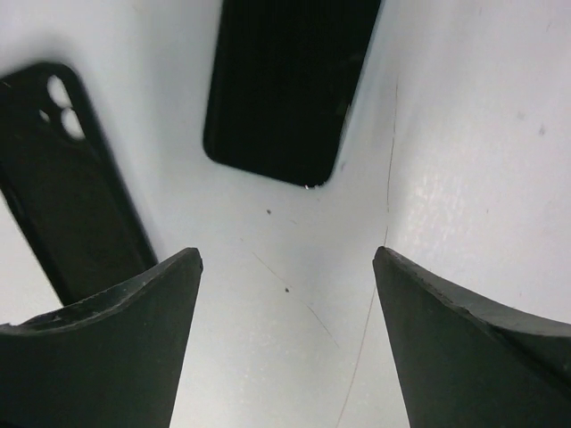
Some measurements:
the black phone at (287,87) separation from fingertips: 8.3 centimeters.
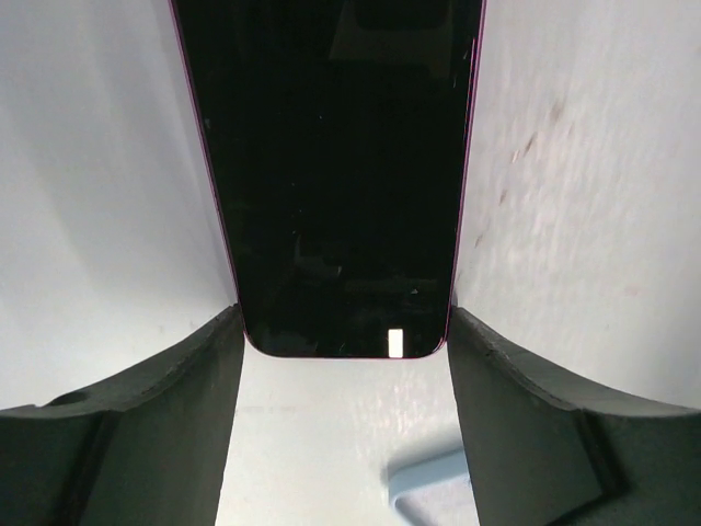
the phone at (340,175) separation from fingertips: 5.4 centimeters.
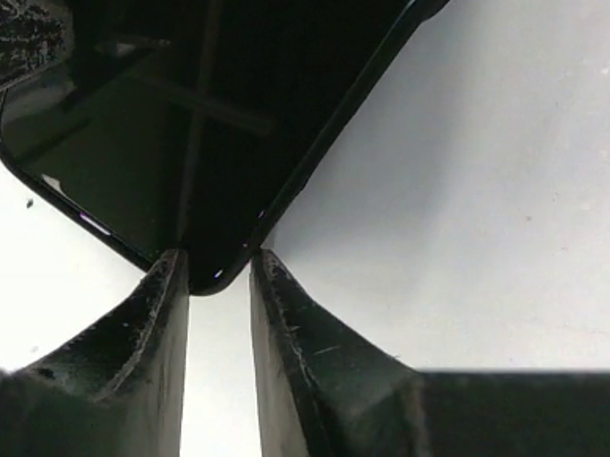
the phone at (248,19) separation from fingertips: 5.7 centimeters.
